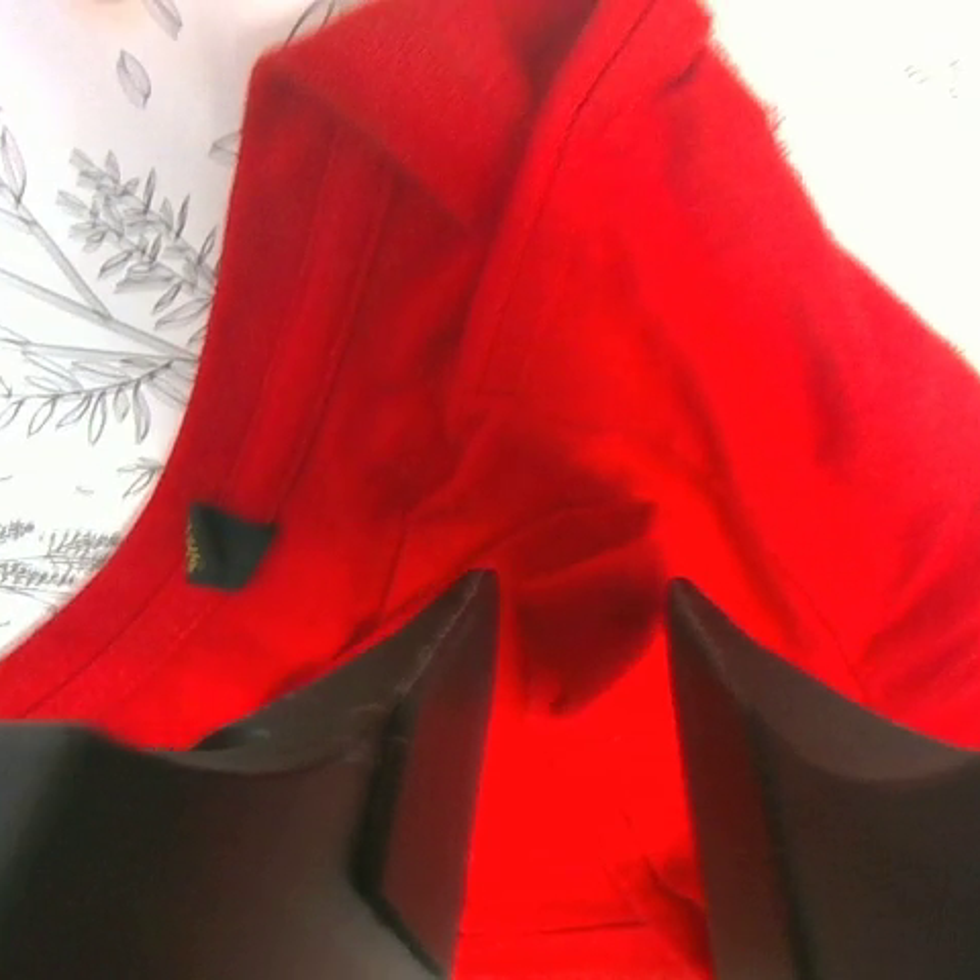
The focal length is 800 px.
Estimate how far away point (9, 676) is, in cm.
15.8
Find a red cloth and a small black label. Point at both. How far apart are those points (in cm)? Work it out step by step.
Red cloth: pixel (546, 331), depth ≈ 14.4 cm
Small black label: pixel (227, 546), depth ≈ 15.2 cm
Gap across the image ≈ 7.2 cm
Depth gap = 15.2 - 14.4 = 0.8 cm
Distance = sqrt(gap across the image^2 + depth gap^2) = sqrt(7.2^2 + 0.8^2) = 7.2 cm
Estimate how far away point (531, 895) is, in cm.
21.5
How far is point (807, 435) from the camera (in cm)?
17.0
